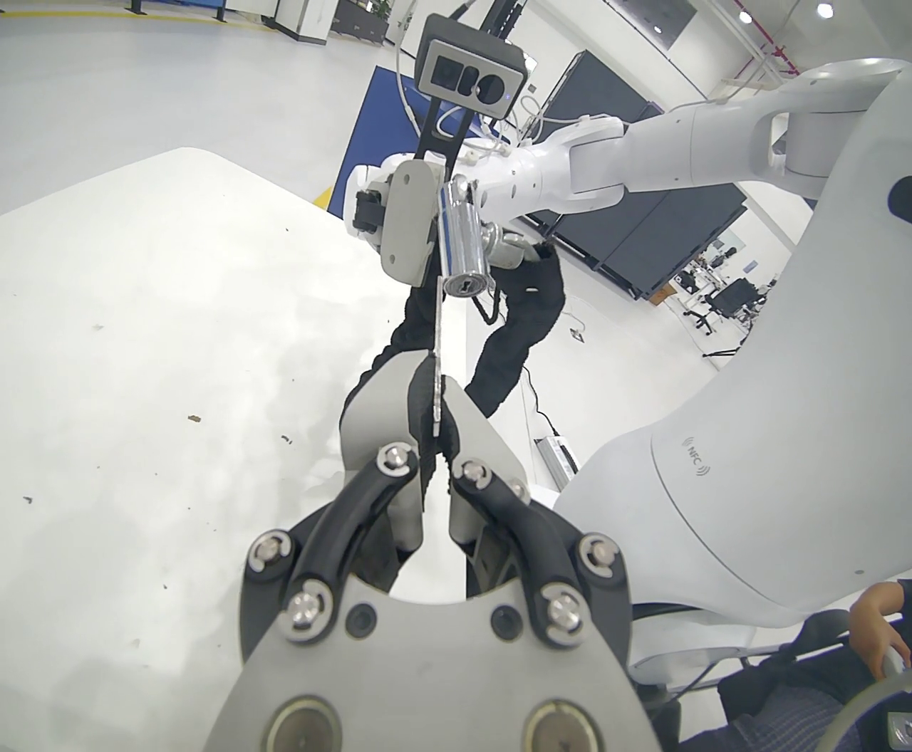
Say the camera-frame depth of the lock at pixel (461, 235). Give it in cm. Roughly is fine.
13 cm

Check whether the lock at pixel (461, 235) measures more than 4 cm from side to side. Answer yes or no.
no

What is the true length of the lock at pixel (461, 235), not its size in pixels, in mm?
53 mm

